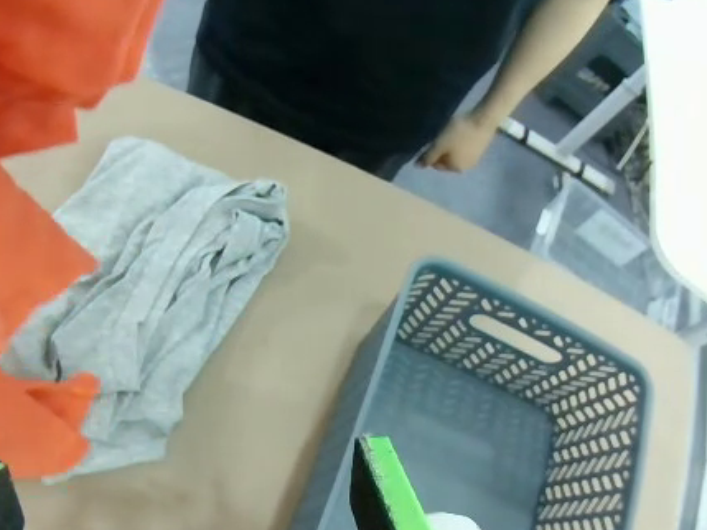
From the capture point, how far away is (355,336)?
50.8 centimetres

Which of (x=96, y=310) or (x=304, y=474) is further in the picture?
(x=304, y=474)

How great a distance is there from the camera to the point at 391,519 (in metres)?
0.103

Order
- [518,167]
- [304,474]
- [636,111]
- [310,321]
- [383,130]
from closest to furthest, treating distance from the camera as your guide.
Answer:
1. [304,474]
2. [310,321]
3. [383,130]
4. [518,167]
5. [636,111]

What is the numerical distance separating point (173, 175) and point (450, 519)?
0.429 metres

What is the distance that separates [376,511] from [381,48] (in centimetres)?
54.2

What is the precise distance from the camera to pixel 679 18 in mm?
1115

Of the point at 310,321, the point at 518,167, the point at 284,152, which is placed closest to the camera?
the point at 310,321

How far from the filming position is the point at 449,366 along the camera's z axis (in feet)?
1.702

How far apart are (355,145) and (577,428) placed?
0.420 m

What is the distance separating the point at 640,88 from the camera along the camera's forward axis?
1661 mm

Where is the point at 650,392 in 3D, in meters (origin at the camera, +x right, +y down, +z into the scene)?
(0.235, 0.095, 0.427)

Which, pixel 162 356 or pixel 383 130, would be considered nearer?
pixel 162 356

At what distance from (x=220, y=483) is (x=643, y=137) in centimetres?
226.1

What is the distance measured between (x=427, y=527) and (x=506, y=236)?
1.783m

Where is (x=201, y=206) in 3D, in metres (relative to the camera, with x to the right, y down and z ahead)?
(-0.119, -0.047, 0.464)

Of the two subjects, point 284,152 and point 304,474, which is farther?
point 284,152

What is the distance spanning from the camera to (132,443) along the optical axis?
1.292 ft

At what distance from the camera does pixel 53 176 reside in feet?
1.580

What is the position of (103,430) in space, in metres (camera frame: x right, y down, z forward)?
(-0.170, 0.112, 0.374)

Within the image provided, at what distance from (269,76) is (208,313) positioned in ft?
1.060

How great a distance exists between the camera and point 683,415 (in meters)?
0.592

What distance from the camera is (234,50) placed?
25.46 inches
